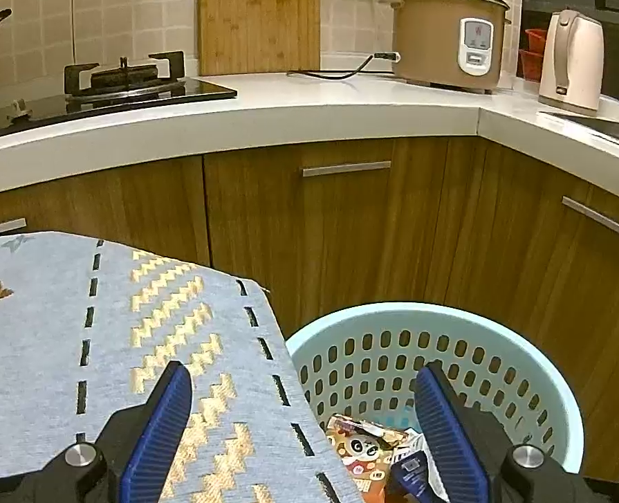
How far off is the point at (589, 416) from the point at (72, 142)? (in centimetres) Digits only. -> 80.5
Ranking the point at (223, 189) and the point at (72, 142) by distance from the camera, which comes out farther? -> point at (223, 189)
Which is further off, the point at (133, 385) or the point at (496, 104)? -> point at (496, 104)
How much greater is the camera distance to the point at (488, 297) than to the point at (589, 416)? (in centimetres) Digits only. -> 19.7
